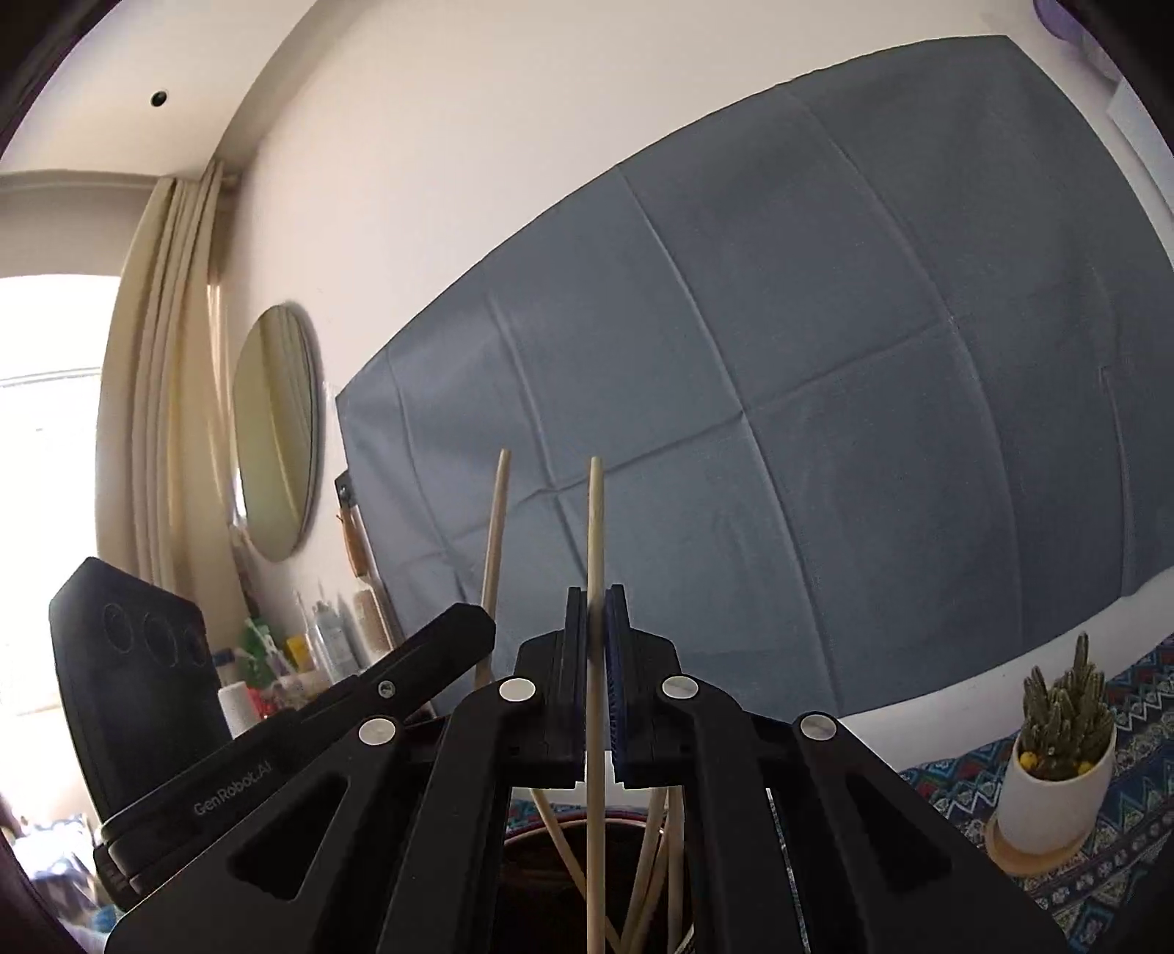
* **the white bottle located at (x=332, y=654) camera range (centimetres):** 69.5
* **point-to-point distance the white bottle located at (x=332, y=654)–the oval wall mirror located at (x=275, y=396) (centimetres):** 54.6
